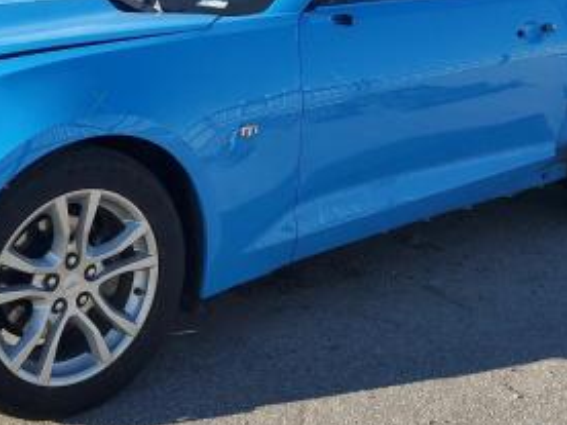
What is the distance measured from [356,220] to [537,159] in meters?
1.27

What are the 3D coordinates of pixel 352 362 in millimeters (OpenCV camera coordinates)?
(233, 517, 3780)

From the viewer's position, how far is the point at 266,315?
411 centimetres

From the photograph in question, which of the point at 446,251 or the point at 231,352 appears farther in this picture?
the point at 446,251

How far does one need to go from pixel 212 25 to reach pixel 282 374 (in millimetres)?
1191

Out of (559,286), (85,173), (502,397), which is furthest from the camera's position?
(559,286)

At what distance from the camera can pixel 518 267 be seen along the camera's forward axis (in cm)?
484

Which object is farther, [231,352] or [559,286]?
[559,286]

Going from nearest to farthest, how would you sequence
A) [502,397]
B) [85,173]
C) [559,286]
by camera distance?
[85,173]
[502,397]
[559,286]

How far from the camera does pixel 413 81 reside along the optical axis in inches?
160

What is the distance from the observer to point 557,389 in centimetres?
372

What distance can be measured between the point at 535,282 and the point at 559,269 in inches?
9.0

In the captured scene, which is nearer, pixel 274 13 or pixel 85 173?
pixel 85 173

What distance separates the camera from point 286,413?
340 cm

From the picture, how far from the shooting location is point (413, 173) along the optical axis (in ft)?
13.8

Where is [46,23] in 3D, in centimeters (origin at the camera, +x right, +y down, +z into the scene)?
(-78, -62, 343)

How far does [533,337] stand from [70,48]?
2064mm

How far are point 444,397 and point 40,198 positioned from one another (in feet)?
4.91

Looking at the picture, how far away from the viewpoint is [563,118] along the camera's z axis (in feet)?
16.3

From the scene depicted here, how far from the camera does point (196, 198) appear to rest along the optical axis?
3.41 m

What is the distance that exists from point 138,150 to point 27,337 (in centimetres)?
66

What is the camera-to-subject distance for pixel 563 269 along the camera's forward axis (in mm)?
4856

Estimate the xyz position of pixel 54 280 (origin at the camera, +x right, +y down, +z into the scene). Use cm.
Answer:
(-68, 20, 315)
